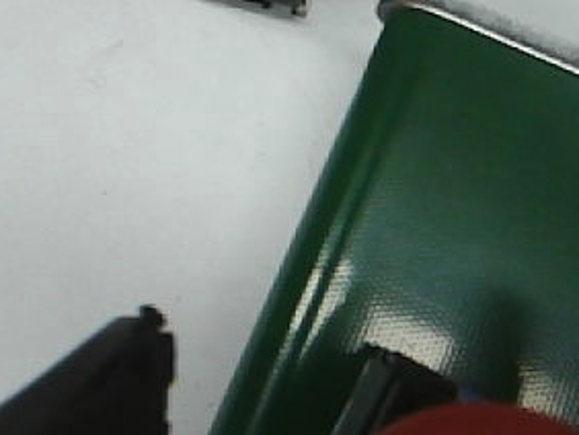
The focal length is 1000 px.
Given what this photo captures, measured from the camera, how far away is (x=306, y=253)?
0.181 meters

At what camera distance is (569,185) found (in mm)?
177

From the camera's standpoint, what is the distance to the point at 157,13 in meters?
0.253

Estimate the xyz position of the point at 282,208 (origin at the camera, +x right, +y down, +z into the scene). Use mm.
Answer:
(-2, -2, 248)

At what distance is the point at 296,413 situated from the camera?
6.90 inches

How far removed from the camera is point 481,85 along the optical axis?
17.9 cm

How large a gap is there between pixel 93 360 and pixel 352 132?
86 millimetres

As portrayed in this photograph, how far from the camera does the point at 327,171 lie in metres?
0.185

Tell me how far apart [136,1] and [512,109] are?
11.3 cm

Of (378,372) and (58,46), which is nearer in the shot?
(378,372)

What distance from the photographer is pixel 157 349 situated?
0.122 m

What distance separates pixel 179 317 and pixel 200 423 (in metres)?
0.025

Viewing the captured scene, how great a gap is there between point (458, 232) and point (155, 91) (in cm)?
10.2

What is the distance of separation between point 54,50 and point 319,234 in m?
0.104

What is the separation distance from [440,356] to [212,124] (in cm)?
9.9

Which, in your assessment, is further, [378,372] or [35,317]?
[35,317]

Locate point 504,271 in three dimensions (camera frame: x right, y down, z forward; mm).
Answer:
(38, 10, 177)

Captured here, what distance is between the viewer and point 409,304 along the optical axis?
0.176 metres

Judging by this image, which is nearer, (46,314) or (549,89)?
(549,89)

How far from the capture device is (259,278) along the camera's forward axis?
24.6 cm

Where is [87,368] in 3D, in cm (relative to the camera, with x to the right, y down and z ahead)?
(-2.0, 1.5, 10.8)
